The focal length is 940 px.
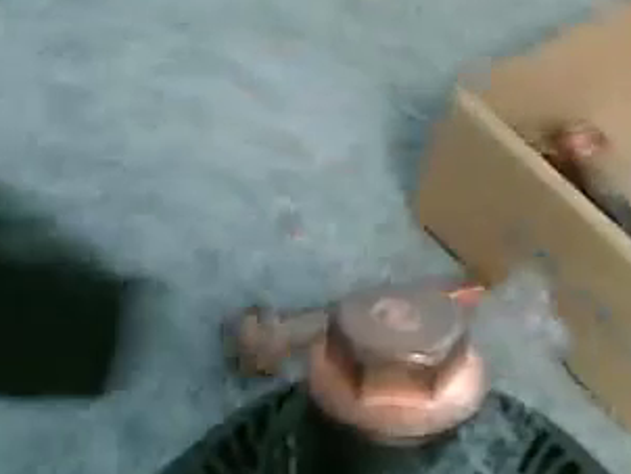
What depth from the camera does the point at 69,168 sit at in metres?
0.288

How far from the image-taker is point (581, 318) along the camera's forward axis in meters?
0.242

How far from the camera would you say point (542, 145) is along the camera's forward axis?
1.012 feet

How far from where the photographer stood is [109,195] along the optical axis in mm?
283

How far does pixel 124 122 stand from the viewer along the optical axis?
0.993 feet

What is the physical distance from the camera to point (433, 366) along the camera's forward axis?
0.333ft

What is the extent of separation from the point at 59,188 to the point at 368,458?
7.70 inches

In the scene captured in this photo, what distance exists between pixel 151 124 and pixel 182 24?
5.0cm

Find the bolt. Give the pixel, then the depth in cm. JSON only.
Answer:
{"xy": [268, 333], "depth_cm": 25.0}

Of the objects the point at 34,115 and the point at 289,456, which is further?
the point at 34,115

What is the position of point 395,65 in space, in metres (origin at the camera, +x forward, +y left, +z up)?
(0.341, -0.029, 0.062)

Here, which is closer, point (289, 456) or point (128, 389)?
point (289, 456)

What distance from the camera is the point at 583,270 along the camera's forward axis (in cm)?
23.5

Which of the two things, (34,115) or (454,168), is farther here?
(34,115)

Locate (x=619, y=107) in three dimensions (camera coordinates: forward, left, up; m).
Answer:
(0.341, -0.113, 0.049)

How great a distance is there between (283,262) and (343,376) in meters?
0.172

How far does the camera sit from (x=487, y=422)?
10.9 cm
